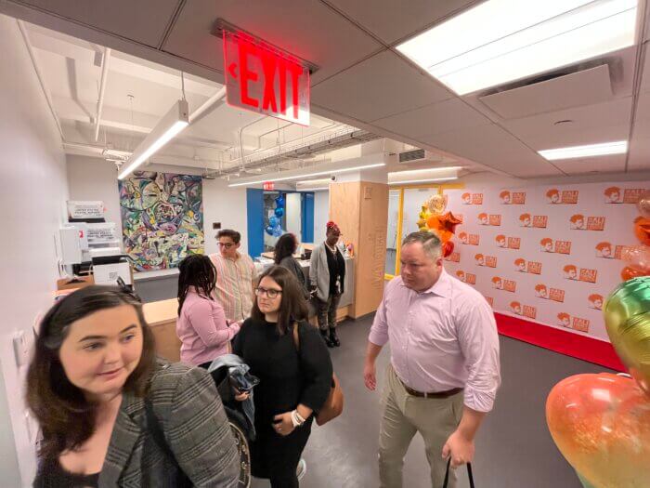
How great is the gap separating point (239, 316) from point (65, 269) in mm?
2982

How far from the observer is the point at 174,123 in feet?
7.19

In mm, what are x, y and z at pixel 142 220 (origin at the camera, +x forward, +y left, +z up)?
(6918, 4914, 625)

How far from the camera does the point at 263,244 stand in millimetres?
9438

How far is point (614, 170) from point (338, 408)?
446 centimetres

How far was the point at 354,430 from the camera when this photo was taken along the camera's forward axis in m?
2.25

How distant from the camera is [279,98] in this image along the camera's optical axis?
1032 millimetres

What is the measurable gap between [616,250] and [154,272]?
31.2 ft

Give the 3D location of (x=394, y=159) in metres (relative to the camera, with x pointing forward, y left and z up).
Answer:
(4.36, -1.17, 1.43)

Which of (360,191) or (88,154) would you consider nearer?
(360,191)

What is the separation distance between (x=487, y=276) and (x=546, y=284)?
0.80 meters

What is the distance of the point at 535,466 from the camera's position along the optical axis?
1.98 meters

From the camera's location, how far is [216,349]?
175cm

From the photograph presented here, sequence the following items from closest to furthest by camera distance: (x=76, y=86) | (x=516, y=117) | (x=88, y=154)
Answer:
(x=516, y=117), (x=76, y=86), (x=88, y=154)

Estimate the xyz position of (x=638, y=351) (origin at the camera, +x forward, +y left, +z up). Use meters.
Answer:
(0.76, -0.93, -0.32)

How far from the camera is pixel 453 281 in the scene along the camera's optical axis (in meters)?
1.45

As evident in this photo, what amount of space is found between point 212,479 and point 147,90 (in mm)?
4598

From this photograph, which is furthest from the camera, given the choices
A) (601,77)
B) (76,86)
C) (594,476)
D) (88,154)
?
(88,154)

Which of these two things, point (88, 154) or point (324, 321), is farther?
point (88, 154)

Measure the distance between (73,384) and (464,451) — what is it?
1500 mm

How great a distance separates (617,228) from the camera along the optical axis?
3354 mm

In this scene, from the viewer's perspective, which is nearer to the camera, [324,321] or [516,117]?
[516,117]

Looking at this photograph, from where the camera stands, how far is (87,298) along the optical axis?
60cm
